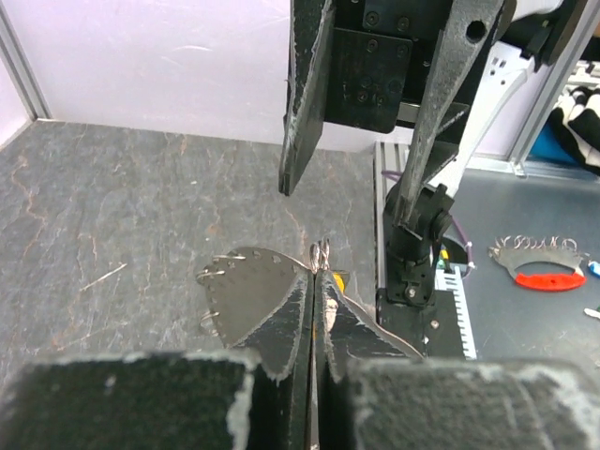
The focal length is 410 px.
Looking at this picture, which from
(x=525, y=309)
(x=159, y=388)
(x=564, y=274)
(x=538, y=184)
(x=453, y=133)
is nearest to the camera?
(x=159, y=388)

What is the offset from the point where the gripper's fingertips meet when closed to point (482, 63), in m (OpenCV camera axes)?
(0.078, -0.093, 0.032)

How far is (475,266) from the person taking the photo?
2.054ft

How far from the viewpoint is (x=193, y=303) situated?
561mm

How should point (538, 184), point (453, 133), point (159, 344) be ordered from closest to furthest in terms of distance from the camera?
point (453, 133) → point (159, 344) → point (538, 184)

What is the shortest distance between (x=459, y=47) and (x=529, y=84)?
70.5cm

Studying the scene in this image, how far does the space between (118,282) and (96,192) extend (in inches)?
8.29

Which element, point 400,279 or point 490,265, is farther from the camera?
point 490,265

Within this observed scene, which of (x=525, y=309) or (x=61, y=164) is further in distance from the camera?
(x=61, y=164)

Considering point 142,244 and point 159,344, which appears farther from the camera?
point 142,244

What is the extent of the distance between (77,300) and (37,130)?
45.9cm

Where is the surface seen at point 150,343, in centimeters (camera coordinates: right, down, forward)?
(-18.7, 14.9, 51.7)

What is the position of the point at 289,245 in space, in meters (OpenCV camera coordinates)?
(-0.016, 0.032, 0.645)

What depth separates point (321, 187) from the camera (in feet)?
2.455

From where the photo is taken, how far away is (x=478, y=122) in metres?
0.477

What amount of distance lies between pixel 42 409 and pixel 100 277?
616 mm

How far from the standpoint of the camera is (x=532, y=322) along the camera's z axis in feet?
1.827

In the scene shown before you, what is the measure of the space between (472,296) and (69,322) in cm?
55.3

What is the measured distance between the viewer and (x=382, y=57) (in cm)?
19.7

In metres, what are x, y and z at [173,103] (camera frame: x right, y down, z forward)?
(-0.260, -0.251, 0.850)

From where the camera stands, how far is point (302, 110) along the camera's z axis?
16.7cm

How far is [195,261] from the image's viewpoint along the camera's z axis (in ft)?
2.018

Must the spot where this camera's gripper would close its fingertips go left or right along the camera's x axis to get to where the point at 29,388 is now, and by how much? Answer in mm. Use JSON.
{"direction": "left", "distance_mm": 27}

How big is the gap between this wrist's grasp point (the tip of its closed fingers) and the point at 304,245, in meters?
0.498

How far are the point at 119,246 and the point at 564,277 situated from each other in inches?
27.18

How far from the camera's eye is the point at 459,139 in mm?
202

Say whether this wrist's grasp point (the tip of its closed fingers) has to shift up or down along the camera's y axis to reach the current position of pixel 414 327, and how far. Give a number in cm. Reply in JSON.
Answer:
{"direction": "down", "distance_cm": 12.1}
